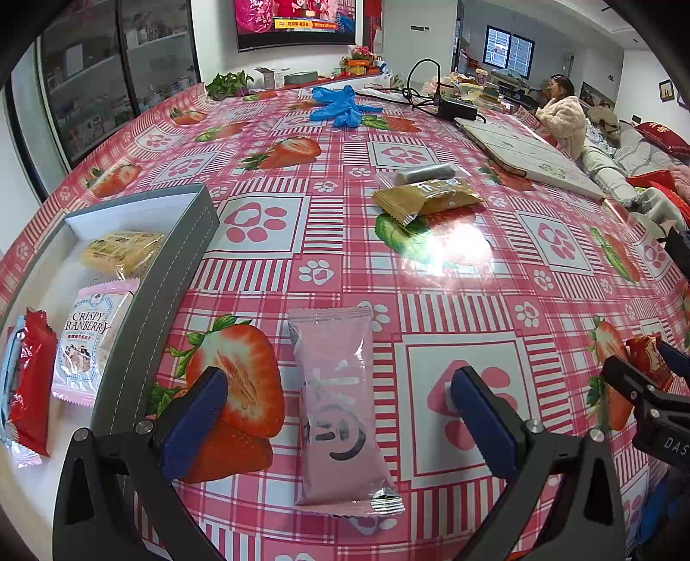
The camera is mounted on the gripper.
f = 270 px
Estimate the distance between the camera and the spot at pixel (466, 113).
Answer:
Depth: 34.2 centimetres.
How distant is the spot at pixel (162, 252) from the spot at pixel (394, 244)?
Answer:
Roughly 13.4 centimetres.
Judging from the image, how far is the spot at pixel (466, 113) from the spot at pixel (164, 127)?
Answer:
~53.8 centimetres
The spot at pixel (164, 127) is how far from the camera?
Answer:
The spot at pixel (164, 127) sits about 33.1 centimetres away.
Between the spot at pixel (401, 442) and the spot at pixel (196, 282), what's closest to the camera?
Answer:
That would be the spot at pixel (401, 442).
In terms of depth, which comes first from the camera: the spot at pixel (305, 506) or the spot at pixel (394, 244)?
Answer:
The closer one is the spot at pixel (305, 506).
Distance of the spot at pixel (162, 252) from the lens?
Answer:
That's 11.1 centimetres.
